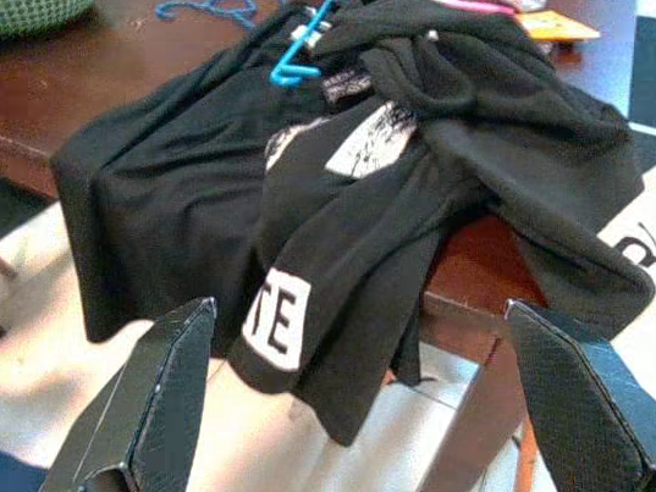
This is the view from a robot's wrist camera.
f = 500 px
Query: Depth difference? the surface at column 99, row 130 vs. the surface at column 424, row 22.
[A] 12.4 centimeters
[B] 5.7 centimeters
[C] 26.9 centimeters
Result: [B] 5.7 centimeters
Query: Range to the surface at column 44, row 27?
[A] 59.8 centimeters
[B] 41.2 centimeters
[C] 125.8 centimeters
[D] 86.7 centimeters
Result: [A] 59.8 centimeters
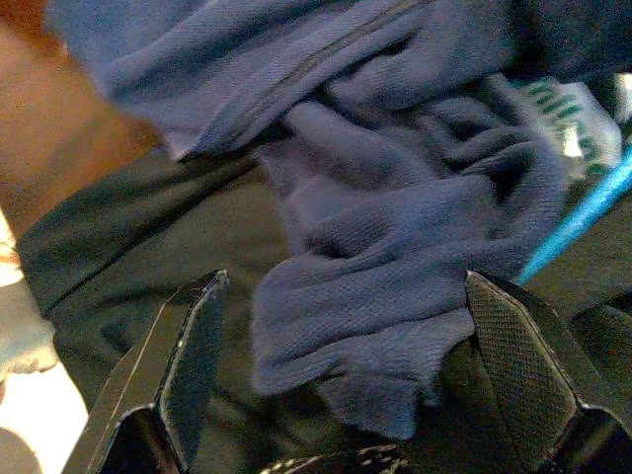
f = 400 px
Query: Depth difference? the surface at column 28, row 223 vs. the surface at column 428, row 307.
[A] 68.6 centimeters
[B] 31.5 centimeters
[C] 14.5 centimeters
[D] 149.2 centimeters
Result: [C] 14.5 centimeters
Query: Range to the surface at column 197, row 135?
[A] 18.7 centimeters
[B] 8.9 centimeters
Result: [A] 18.7 centimeters
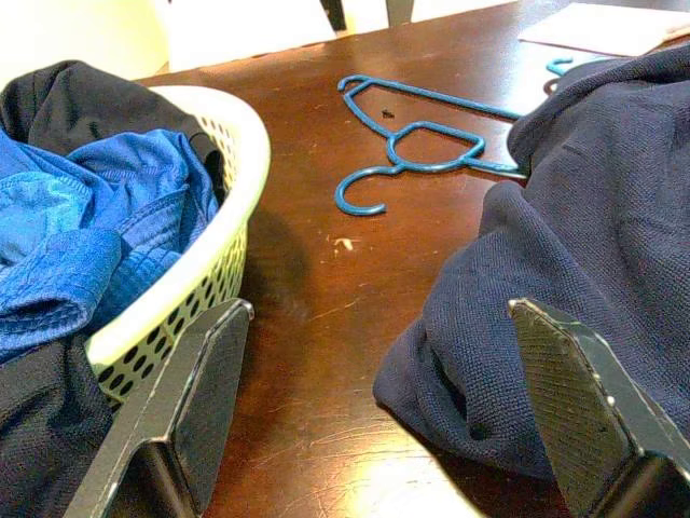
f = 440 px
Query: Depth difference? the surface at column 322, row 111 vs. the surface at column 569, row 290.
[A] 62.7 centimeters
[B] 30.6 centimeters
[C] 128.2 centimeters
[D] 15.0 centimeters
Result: [B] 30.6 centimeters
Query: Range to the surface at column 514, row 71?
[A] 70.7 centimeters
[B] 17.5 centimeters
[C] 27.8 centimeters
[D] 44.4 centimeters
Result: [D] 44.4 centimeters
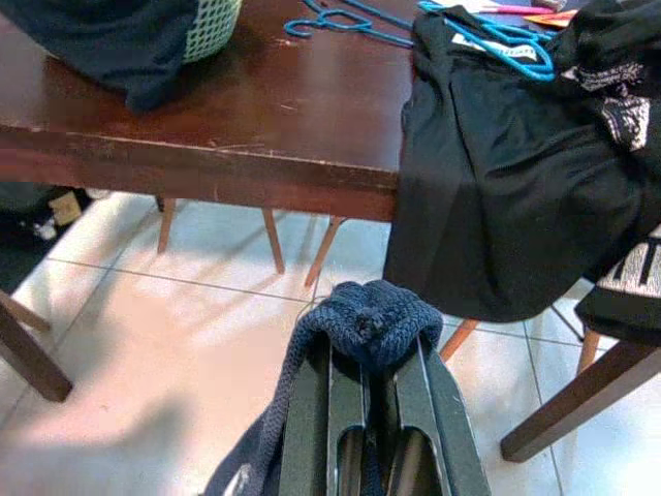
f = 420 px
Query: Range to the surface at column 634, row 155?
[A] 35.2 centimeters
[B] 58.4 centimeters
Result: [A] 35.2 centimeters
